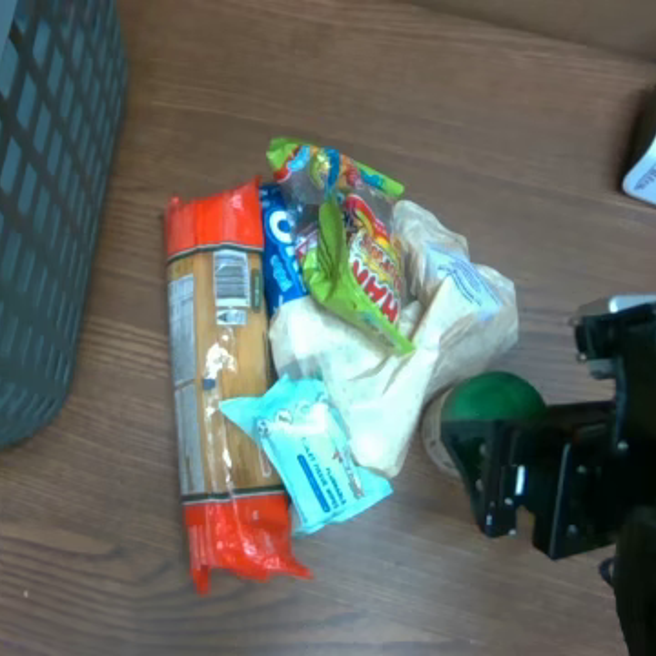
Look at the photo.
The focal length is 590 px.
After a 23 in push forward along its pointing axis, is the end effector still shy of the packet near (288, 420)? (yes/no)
No.

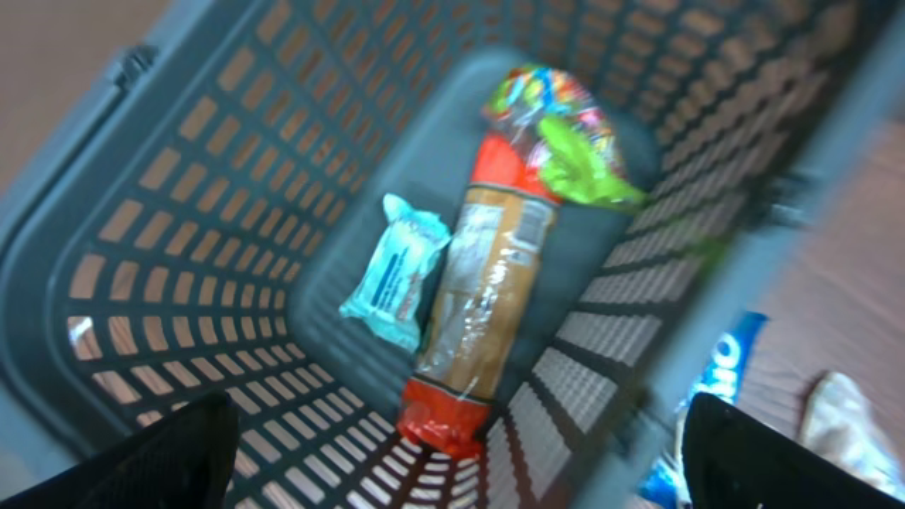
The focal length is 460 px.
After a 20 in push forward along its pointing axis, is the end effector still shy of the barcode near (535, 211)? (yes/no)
No.

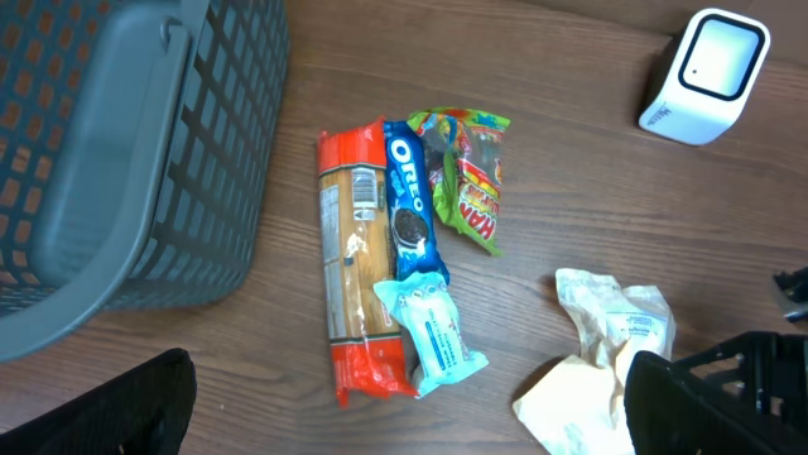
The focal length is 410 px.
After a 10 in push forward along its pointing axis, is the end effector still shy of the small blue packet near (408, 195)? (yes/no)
Yes.

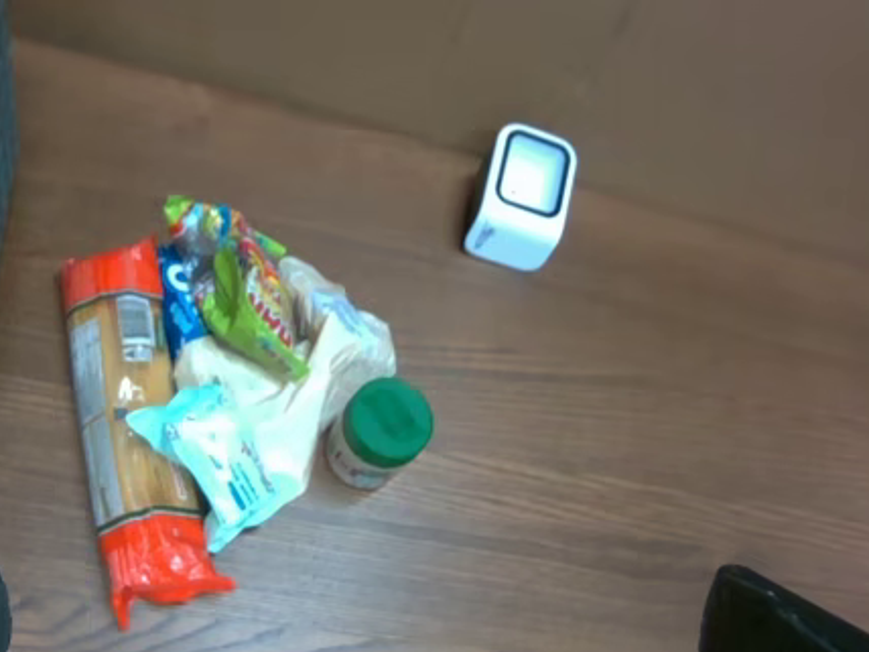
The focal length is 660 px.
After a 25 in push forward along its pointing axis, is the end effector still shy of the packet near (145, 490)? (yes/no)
No.

